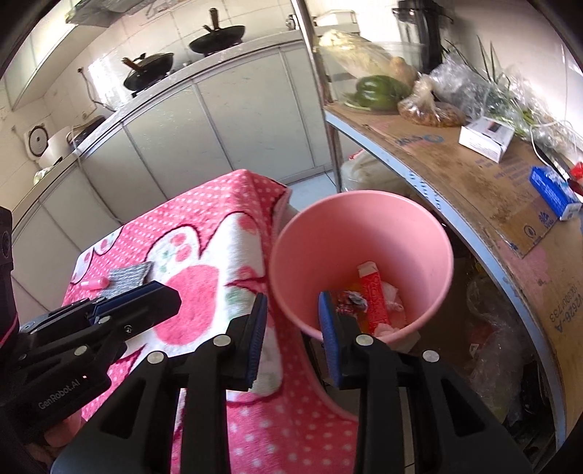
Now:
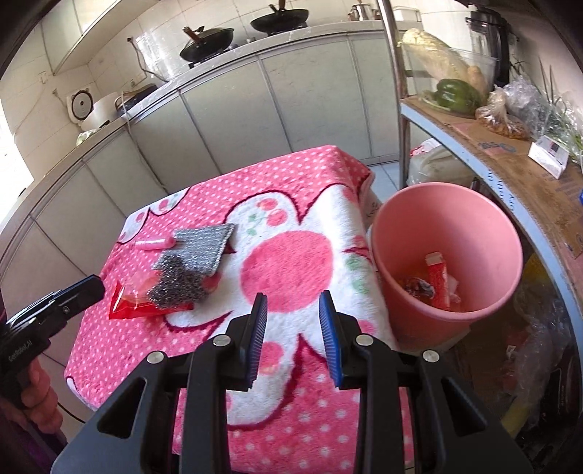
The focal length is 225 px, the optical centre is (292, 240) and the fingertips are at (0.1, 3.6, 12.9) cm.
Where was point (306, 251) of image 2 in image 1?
[200, 286]
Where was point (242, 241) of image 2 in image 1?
[155, 278]
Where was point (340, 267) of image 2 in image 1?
[222, 301]
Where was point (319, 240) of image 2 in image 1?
[212, 274]
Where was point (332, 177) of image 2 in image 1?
[233, 205]
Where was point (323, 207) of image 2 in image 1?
[219, 238]
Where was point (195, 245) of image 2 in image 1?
[122, 284]
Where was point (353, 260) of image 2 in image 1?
[233, 293]
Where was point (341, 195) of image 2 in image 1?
[236, 225]
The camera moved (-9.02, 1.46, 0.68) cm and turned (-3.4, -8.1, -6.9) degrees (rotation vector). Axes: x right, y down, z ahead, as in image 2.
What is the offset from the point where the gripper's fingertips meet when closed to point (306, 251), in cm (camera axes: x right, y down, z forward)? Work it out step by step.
Same point in image 1: (200, 286)
Lens distortion: too large to triangulate
Depth: about 24.8 cm
Right of the camera = (x - centre x) * depth / focal length = (306 - 292) * 24.8 / 225 = 1.5 cm
Down from the camera = (y - centre y) * depth / focal length = (251 - 240) * 24.8 / 225 = 1.2 cm
Offset = (right, down, depth) - fingertips = (1.5, 1.2, 24.8) - (0.1, 3.6, 12.9) = (1.4, -2.4, 11.9) cm
Between the fingers? no
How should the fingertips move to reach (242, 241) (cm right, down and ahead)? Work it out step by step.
Same point in image 1: (155, 278)
Lens distortion: too large to triangulate
Depth: about 29.4 cm
Right of the camera: about -6.7 cm
Down from the camera: about 0.1 cm
Offset = (right, down, depth) - fingertips = (-6.7, 0.1, 29.4) - (0.1, 3.6, 12.9) = (-6.8, -3.5, 16.5) cm
Between the fingers? no
